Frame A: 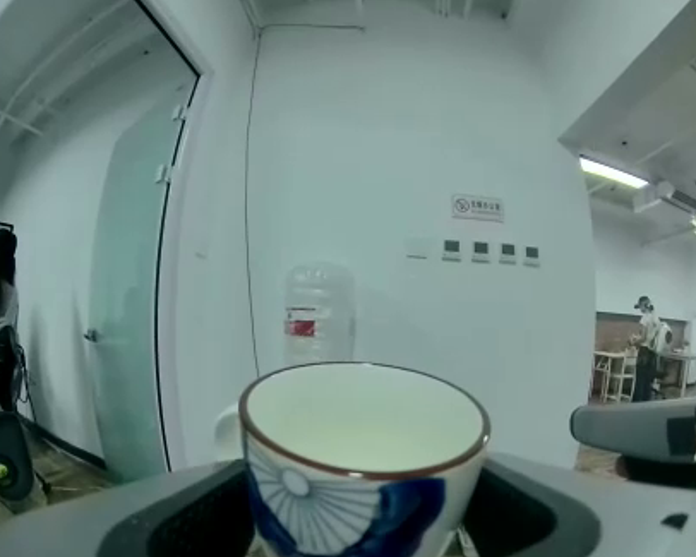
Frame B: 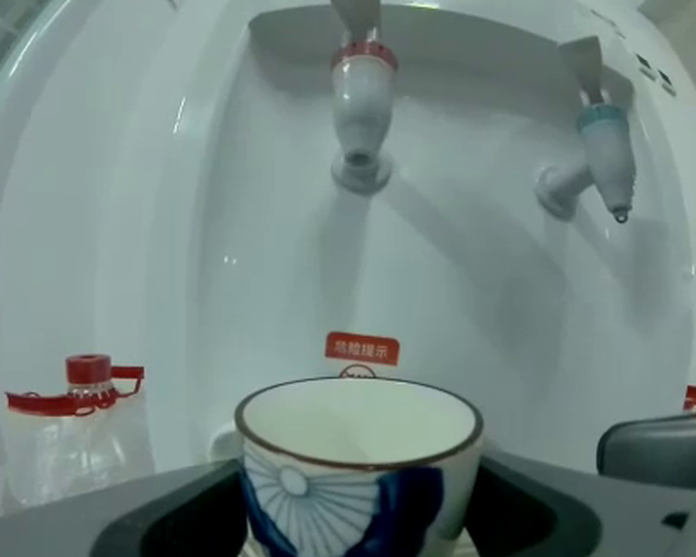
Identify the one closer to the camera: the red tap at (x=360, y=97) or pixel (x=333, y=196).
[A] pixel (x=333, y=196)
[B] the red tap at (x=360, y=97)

[B] the red tap at (x=360, y=97)

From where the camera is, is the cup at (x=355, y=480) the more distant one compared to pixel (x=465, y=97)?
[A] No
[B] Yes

[A] No

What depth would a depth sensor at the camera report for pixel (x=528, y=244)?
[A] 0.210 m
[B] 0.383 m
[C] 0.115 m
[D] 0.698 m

[C] 0.115 m

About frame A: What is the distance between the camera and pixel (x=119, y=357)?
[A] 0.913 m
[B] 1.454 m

[A] 0.913 m

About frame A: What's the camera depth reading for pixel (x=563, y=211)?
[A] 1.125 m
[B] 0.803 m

[A] 1.125 m

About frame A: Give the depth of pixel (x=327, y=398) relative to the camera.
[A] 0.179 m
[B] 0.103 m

[B] 0.103 m

